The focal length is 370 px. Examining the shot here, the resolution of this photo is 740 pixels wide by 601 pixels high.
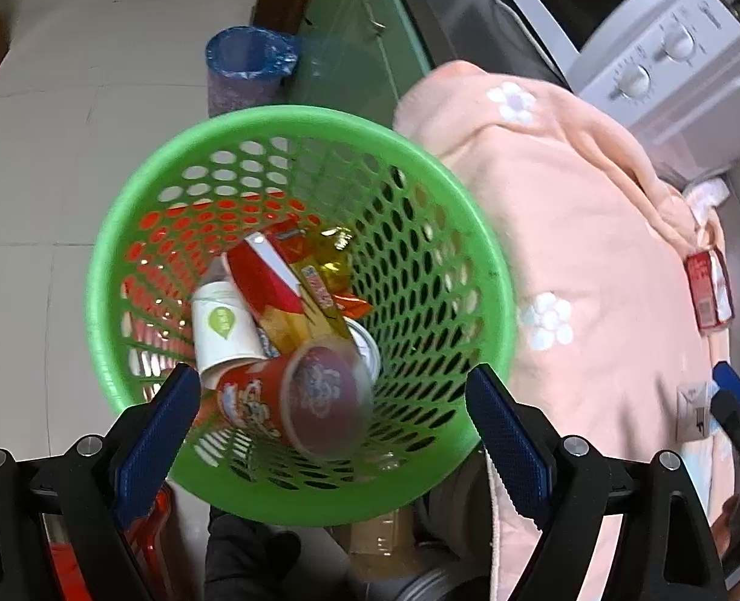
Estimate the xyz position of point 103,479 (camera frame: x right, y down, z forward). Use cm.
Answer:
(-5.7, 4.1, 6.0)

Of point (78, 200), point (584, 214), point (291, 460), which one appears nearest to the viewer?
point (291, 460)

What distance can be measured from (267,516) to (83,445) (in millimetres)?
129

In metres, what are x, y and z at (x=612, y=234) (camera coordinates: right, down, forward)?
(0.234, -0.057, 0.298)

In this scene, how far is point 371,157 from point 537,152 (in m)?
0.142

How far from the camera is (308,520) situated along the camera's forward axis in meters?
0.171

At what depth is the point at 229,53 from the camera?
850 millimetres

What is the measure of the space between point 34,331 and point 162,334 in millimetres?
783

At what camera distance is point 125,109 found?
86.4 centimetres

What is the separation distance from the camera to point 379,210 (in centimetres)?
31.8

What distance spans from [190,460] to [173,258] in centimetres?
16.1

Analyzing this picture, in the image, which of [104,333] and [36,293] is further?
[36,293]

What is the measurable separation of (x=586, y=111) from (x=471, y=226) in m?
0.184

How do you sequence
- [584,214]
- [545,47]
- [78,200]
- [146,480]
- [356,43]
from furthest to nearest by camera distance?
[78,200], [356,43], [545,47], [584,214], [146,480]

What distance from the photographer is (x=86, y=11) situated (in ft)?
2.773

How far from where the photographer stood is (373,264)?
37.3 centimetres

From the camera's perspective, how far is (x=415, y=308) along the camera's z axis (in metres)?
0.339

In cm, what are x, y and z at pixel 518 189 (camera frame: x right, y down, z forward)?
(11.3, -8.0, 25.4)

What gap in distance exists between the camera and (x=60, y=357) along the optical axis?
67.1 cm

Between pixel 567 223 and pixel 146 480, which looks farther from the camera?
pixel 567 223

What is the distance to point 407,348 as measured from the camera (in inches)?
13.83

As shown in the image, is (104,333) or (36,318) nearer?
(104,333)

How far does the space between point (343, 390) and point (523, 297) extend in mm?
154
